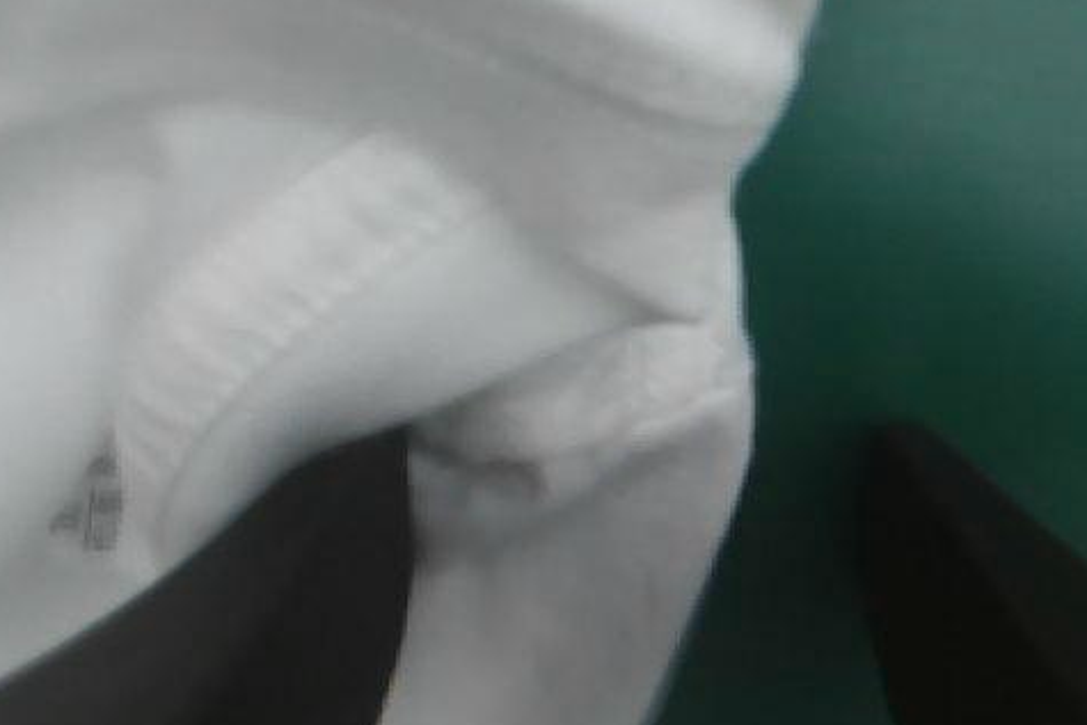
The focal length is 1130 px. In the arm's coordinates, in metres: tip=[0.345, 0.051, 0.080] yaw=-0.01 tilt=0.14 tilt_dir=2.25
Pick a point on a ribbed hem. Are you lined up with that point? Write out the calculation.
Ribbed hem: pixel (266, 300)
Spot straight below the gripper: (642, 508)
Gap right in the image ≈ -0.035 m
Gap up in the image ≈ 0.027 m
Image right, in the arm's axes = (cos(yaw), sin(yaw)) = (cos(-0.01), sin(-0.01)) = (1.000, -0.010)
Image up, in the arm's axes = (-sin(yaw), cos(yaw)) = (0.010, 1.000)
Move = gap right × image right + gap up × image up = -0.035 × (1.000, -0.010) + 0.027 × (0.010, 1.000) = (-0.035, 0.027) m
Goal = tip + move = (0.345, 0.051) + (-0.035, 0.027) = (0.310, 0.078) m
Length of the move = √((-0.035)² + 0.027²) = 0.044 m
Lined up (within 0.02 m)? 0.044 ≥ 0.02, so no
